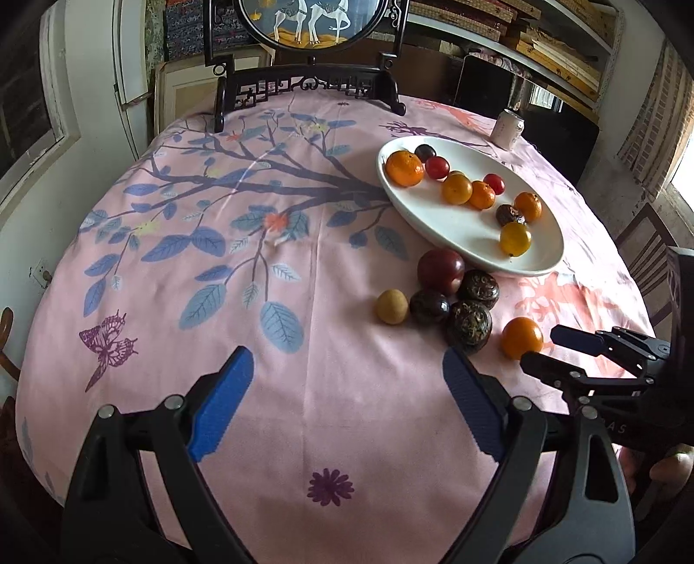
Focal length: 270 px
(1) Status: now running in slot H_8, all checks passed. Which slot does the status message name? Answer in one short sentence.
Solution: The status message names slot H_8.
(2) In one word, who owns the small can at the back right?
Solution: Unknown
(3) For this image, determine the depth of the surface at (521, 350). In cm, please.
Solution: around 16.9 centimeters
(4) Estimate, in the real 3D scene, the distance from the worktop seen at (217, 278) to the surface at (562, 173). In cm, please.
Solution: around 179.2 centimeters
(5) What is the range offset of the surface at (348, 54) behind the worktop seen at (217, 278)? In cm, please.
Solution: around 67.9 centimeters
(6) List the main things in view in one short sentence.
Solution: There are fruits, a white oval plate, a pink patterned tablecloth, black gripper parts and a framed picture of white horses on a dark stand.
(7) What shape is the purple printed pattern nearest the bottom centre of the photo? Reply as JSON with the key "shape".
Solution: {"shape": "flower"}
